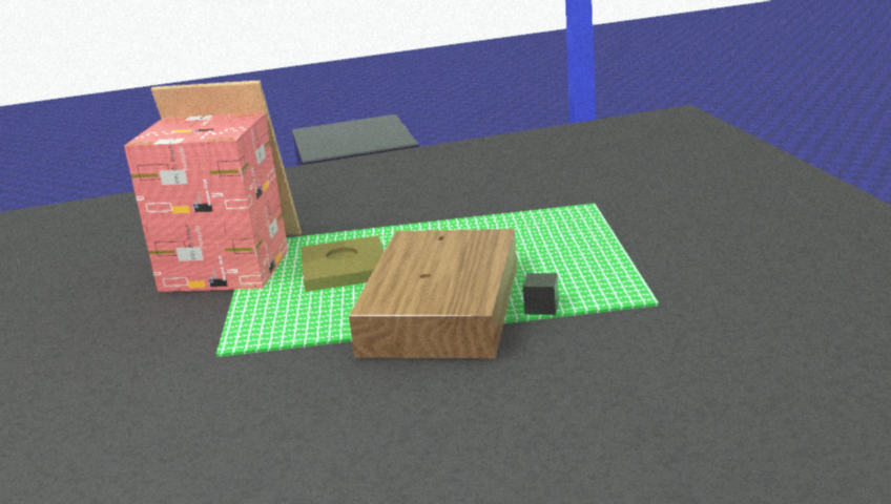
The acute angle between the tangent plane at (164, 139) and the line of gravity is 89°.
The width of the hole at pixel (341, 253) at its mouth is 0.03 m.
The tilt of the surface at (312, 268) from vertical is 90°.
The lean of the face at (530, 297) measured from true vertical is 0°.
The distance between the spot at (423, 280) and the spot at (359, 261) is 0.14 m.
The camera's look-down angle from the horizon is 23°.
